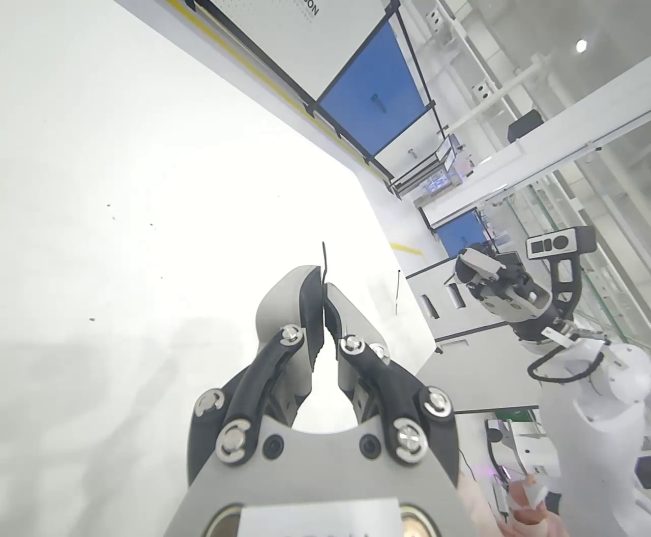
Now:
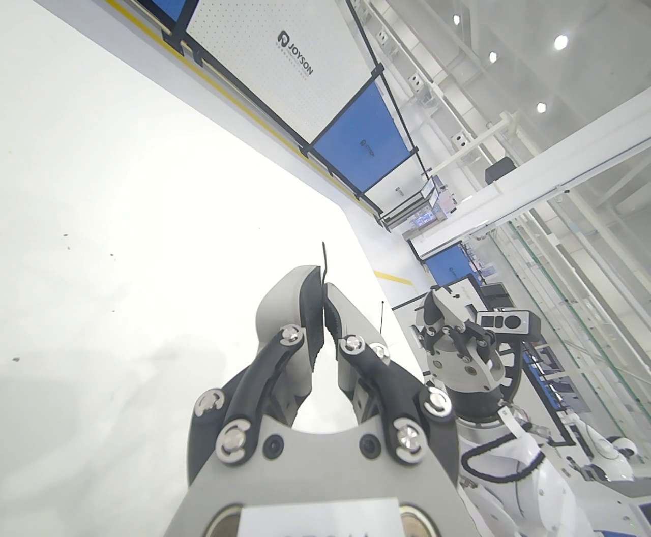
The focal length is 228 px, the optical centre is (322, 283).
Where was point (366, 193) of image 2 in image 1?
[376, 156]
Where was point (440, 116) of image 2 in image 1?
[461, 62]
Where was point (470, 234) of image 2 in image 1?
[486, 200]
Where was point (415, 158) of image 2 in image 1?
[431, 114]
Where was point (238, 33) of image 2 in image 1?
out of view
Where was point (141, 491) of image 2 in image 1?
hidden
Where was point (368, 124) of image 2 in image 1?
[381, 75]
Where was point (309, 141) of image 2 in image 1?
[315, 98]
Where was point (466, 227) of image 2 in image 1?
[482, 192]
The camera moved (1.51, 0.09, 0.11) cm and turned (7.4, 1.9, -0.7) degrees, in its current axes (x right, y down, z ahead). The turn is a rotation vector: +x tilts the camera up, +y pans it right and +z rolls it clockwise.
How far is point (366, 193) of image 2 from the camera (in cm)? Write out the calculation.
Match in image 1: (376, 156)
Lens distortion: small
With the camera's turn undone = (376, 156) rotated by (-7.4, -1.9, 0.7) degrees = (366, 193)
Parallax in x = 366 - 366 = 0 px, too small to triangulate
Depth by eye ≈ 326.9 cm
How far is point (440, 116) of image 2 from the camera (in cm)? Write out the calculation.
Match in image 1: (461, 62)
Lens distortion: small
With the camera's turn undone = (461, 62) rotated by (-7.4, -1.9, 0.7) degrees = (439, 118)
Parallax in y = 118 - 116 = 2 px, too small to triangulate
Depth by eye ≈ 440.0 cm
